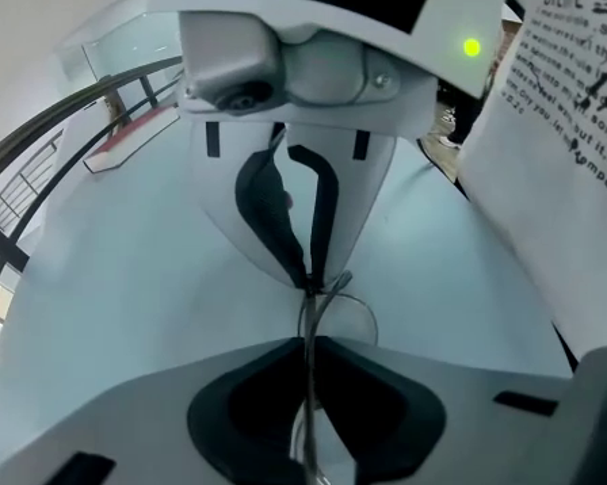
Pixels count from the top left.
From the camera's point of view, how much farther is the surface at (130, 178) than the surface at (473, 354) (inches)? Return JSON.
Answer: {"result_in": 8.9}
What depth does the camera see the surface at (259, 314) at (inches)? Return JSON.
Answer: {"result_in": 5.9}
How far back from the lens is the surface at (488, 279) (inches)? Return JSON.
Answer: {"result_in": 5.5}
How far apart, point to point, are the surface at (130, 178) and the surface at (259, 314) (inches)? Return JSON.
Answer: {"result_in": 16.1}
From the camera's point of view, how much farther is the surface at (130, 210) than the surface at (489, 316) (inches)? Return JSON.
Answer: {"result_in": 5.6}
